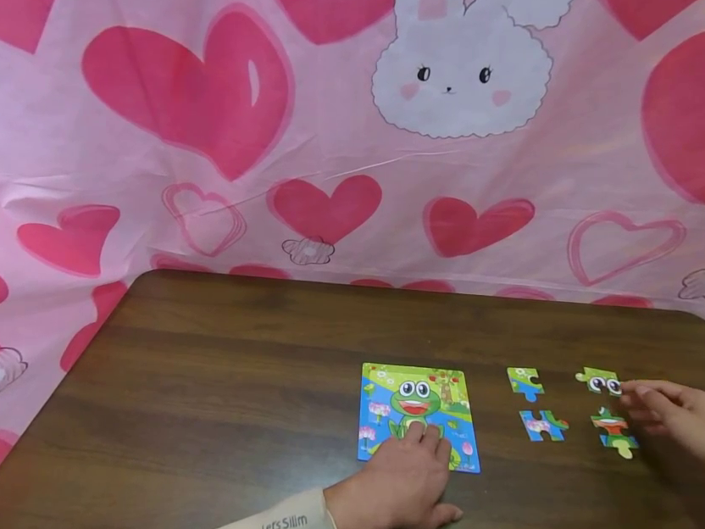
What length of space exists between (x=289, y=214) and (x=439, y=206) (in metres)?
0.213

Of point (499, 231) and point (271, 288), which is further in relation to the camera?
point (271, 288)

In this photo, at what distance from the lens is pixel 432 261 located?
2.161 feet

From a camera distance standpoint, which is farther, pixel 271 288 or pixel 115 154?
pixel 271 288

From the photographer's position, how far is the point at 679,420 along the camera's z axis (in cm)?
45.1

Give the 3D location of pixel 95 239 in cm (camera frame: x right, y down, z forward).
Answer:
(-39.3, -4.2, 57.5)

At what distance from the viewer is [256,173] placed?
506 millimetres

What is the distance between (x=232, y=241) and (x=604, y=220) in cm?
55.0

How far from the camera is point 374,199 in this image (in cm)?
54.8

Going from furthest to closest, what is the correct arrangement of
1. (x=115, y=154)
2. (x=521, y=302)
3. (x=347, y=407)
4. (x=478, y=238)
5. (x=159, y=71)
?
(x=521, y=302) → (x=478, y=238) → (x=347, y=407) → (x=115, y=154) → (x=159, y=71)

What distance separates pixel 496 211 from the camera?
1.845ft

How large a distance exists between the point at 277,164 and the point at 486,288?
43.6 cm

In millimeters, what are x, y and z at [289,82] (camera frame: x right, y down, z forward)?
(-67, -216, 411)

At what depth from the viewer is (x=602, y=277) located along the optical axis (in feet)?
2.158

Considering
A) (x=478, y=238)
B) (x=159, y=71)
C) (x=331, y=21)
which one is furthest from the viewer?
(x=478, y=238)

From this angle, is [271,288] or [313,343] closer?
[313,343]

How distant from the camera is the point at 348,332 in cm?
64.4

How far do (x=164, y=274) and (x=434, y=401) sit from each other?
1.752 ft

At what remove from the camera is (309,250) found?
0.640 metres

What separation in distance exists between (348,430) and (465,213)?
36.4cm

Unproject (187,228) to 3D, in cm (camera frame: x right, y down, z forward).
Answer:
(-27.4, -6.6, 63.4)

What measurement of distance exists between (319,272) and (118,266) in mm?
333

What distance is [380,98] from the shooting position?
0.431 m
